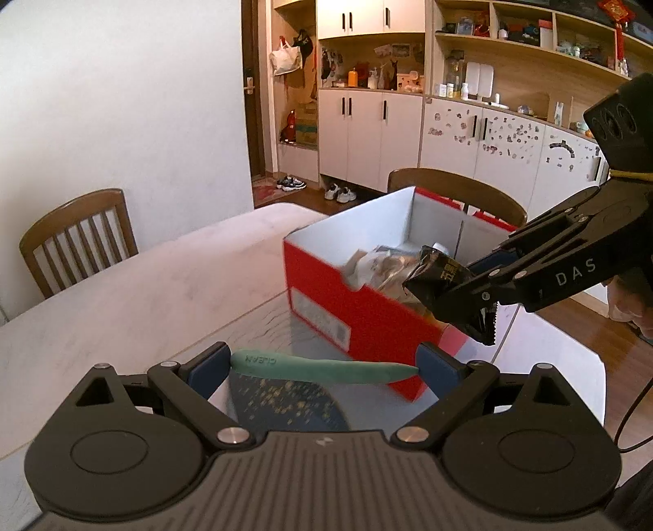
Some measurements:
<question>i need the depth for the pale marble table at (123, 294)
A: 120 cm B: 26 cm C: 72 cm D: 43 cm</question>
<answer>D</answer>
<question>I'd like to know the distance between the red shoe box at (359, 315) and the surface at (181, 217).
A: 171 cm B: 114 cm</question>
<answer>B</answer>
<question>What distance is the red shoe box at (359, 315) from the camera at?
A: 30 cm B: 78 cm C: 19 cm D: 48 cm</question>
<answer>A</answer>
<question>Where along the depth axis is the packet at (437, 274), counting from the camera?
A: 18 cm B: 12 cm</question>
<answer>A</answer>
